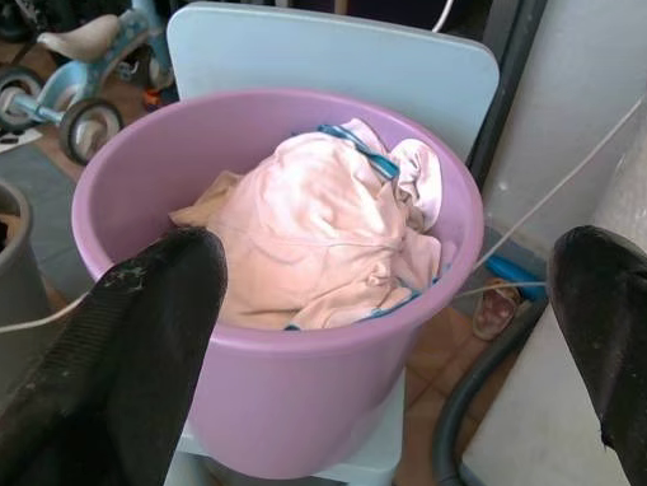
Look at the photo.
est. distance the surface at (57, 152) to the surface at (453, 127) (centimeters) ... 114.9
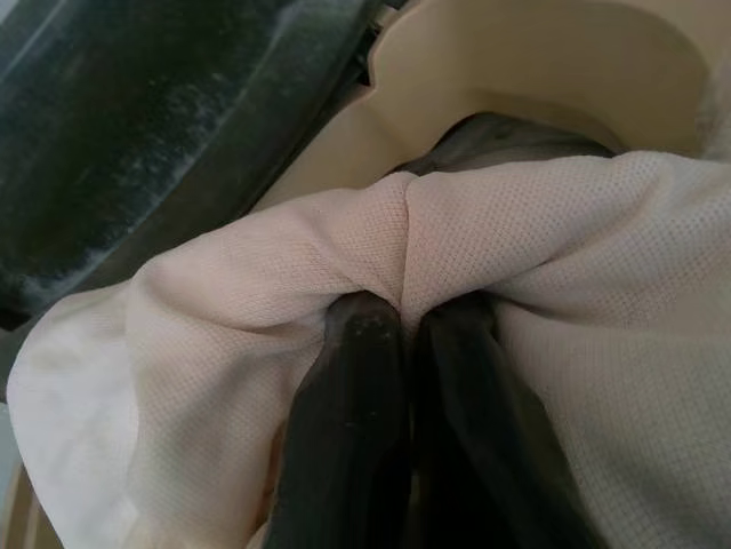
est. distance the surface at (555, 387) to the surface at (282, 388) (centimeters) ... 4.8
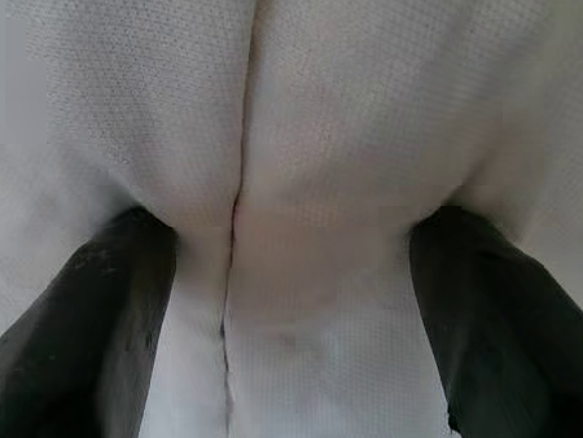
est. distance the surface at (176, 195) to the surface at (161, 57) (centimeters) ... 2.2
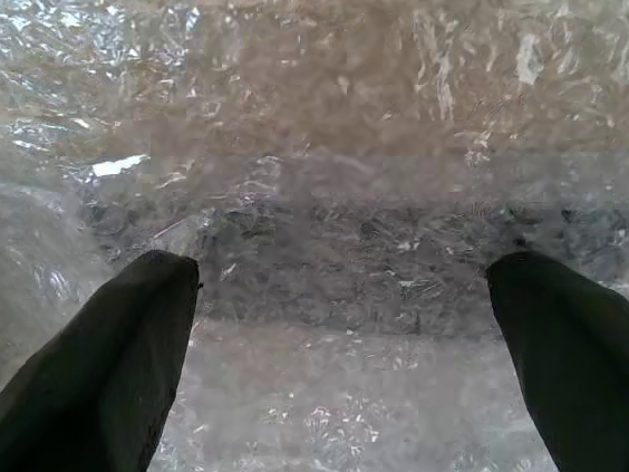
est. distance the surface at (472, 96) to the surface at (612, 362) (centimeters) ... 4.7
